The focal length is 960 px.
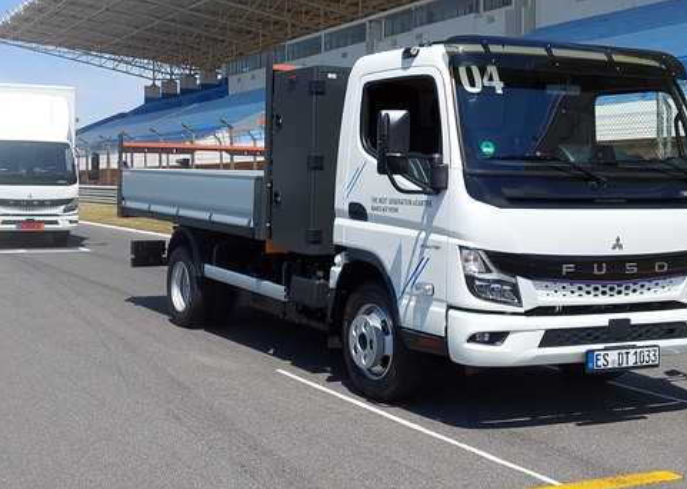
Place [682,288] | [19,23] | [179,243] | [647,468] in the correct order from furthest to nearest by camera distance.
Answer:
[19,23] → [179,243] → [682,288] → [647,468]

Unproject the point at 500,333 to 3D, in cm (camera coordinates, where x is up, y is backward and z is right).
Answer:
(-53, -567, 94)

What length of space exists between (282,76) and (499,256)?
3.13 m

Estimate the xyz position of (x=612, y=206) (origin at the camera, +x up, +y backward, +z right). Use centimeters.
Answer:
(23, -584, 166)

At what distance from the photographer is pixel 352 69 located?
24.0 feet

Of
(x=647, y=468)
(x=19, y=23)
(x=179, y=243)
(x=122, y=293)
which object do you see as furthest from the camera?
(x=19, y=23)

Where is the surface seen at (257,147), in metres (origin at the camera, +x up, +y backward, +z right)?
(1.12, -11.12, -0.99)

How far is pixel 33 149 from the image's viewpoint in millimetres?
20618

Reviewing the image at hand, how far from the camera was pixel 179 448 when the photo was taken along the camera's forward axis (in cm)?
567

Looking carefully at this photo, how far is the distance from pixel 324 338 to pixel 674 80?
435cm

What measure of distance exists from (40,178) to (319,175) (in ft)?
47.6

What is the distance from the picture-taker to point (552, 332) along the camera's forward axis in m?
5.72

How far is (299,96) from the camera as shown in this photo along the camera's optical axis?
25.3 feet

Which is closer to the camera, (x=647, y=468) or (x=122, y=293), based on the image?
(x=647, y=468)

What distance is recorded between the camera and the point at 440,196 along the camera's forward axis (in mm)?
5923

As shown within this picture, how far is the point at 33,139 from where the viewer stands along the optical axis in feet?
67.8

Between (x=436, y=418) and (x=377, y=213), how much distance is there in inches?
56.6

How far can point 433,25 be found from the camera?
139 ft

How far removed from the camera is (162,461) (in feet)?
17.8

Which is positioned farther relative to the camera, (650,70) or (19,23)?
(19,23)

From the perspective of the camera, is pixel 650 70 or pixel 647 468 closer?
pixel 647 468

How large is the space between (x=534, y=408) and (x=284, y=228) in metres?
2.53

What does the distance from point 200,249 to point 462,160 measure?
15.0ft
